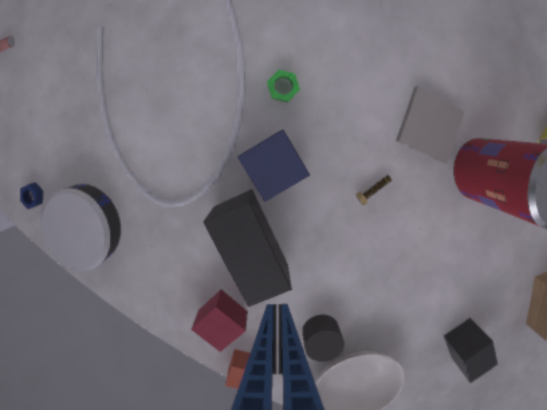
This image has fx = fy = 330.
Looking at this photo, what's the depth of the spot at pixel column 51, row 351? about 522 millimeters
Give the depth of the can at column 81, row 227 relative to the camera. about 273 millimeters
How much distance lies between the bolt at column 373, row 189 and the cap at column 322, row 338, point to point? about 154 millimeters
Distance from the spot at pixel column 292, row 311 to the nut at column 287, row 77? about 233 millimeters
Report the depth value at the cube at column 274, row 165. about 257 millimeters
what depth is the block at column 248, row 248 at about 257 millimeters
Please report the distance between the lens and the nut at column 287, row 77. about 271 millimeters
